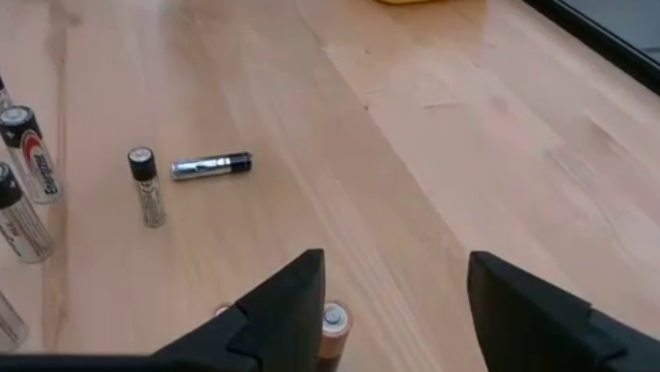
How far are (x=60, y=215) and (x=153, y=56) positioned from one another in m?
0.154

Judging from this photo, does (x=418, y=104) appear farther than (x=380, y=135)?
Yes

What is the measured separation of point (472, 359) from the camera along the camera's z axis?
19.2cm

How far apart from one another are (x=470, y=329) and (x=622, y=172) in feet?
0.641

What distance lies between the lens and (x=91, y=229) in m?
0.216

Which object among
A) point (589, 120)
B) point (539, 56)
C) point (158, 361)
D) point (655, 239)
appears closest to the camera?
point (158, 361)

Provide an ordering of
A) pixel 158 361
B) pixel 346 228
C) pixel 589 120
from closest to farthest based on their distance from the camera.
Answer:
1. pixel 158 361
2. pixel 346 228
3. pixel 589 120

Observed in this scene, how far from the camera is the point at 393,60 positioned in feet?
1.233

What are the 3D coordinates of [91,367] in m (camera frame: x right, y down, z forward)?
(-0.019, 0.014, 0.035)

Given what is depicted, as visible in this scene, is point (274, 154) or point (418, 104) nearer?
point (274, 154)

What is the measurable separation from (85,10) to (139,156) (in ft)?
0.785

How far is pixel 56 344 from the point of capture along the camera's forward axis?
177 millimetres

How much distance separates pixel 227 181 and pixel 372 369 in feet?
0.418

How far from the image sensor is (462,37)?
42.9 cm

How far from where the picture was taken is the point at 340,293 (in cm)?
20.8

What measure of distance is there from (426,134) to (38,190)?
0.228 metres

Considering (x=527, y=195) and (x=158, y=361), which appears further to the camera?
(x=527, y=195)

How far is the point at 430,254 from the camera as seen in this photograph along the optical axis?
0.758 feet

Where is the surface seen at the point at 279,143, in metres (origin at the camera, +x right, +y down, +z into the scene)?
(-0.031, -0.026, 0.279)

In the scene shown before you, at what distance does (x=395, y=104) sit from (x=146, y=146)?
17.3cm

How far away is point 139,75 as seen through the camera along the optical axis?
0.311m

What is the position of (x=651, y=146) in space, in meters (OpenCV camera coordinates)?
(0.258, -0.032, 0.336)

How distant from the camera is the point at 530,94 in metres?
0.368
